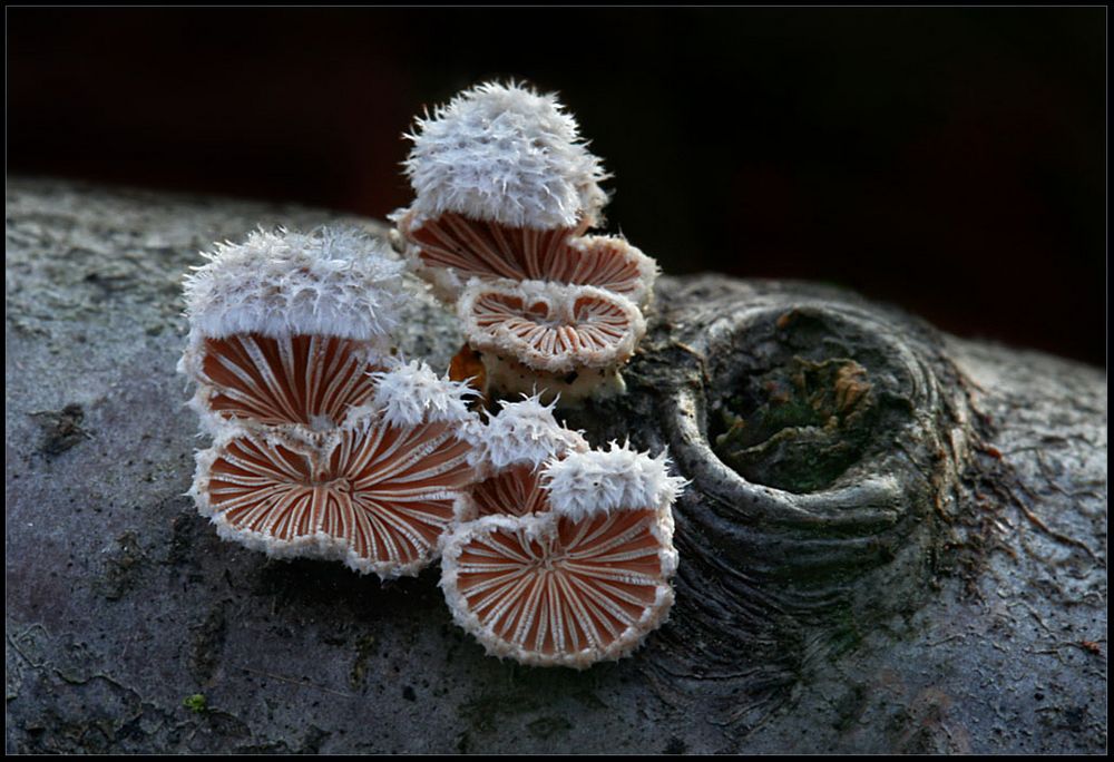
(1) Please compute the straight-line distance between the shelf fungus seen at (x=320, y=408) and the mushroom cluster seen at (x=419, y=427).
Solution: 0.9cm.
(2) Can you tell how far the hairy mushroom cap seen at (x=340, y=492) is from the camera?
a. 21.4cm
b. 11.7cm
c. 6.4cm
Solution: b. 11.7cm
(3) Compute the depth of the white fuzzy mushroom cap seen at (x=296, y=286) in camera coordinates.
a. 38.3cm
b. 17.3cm
c. 25.7cm
d. 11.7cm
Solution: d. 11.7cm
